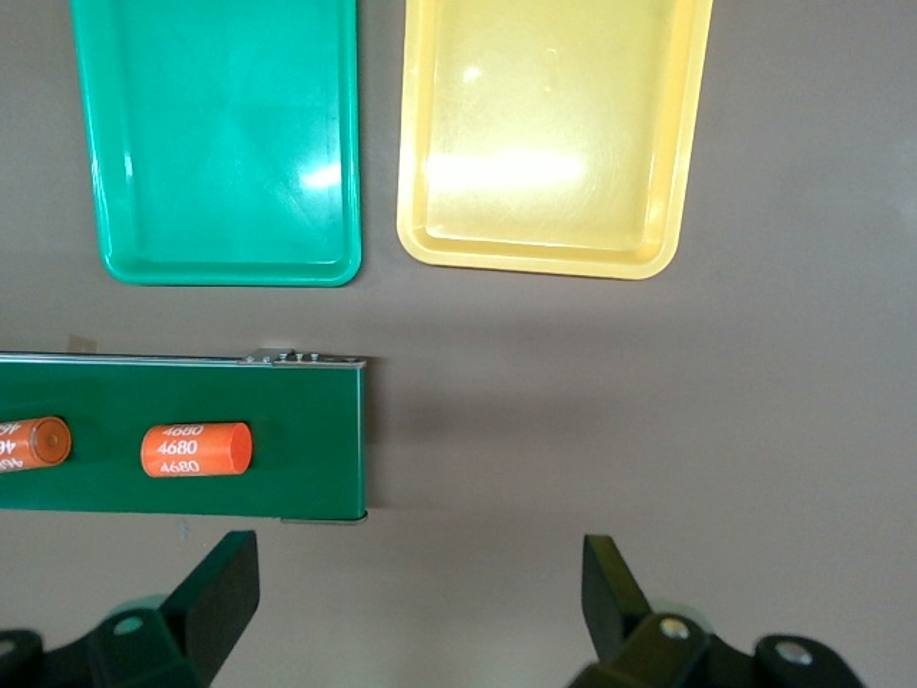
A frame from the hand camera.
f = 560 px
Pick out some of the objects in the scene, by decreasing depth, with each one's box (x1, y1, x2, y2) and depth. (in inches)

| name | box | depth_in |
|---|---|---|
| green plastic tray | [70, 0, 361, 287] | 20.8 |
| yellow plastic tray | [398, 0, 712, 280] | 20.7 |
| green plastic tray | [0, 354, 365, 522] | 20.3 |
| orange cylinder | [0, 417, 72, 472] | 19.4 |
| orange cylinder | [142, 423, 252, 477] | 19.4 |

